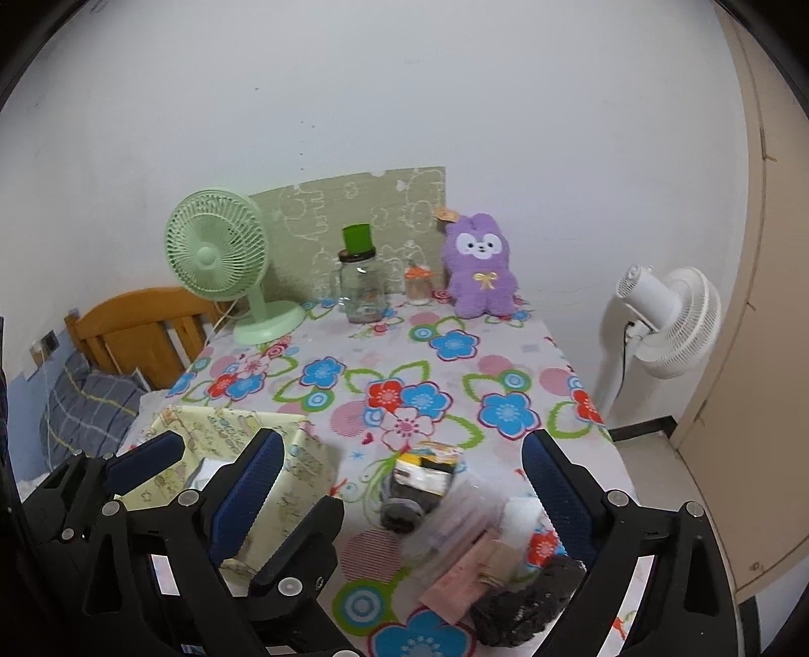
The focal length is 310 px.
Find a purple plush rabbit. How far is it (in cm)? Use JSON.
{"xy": [478, 265], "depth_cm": 55.7}
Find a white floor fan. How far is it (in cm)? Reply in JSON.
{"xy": [668, 323], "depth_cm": 51.2}
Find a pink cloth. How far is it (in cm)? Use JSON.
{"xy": [465, 576], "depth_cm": 20.3}
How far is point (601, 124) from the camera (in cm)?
46.2
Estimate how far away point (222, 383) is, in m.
0.481
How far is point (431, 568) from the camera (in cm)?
21.9
